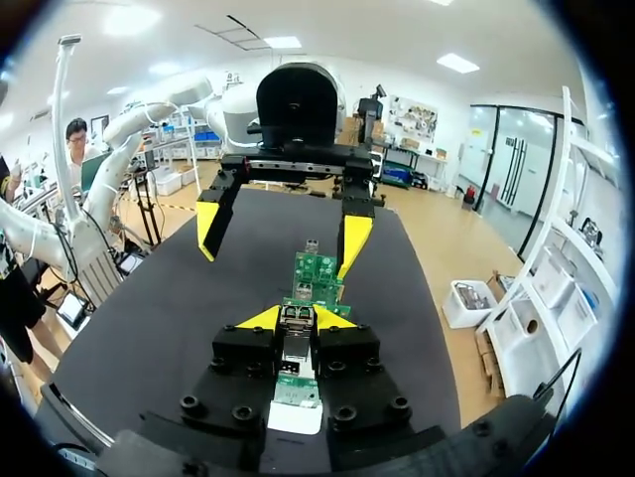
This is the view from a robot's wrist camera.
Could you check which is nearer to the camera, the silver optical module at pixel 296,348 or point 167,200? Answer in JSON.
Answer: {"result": "silver optical module at pixel 296,348"}
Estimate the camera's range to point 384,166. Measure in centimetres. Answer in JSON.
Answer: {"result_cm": 354.8}
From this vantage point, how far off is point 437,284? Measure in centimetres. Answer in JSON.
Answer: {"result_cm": 145.9}
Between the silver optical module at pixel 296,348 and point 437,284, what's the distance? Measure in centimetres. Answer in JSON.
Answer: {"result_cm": 178.6}
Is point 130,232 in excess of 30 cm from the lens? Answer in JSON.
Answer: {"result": true}
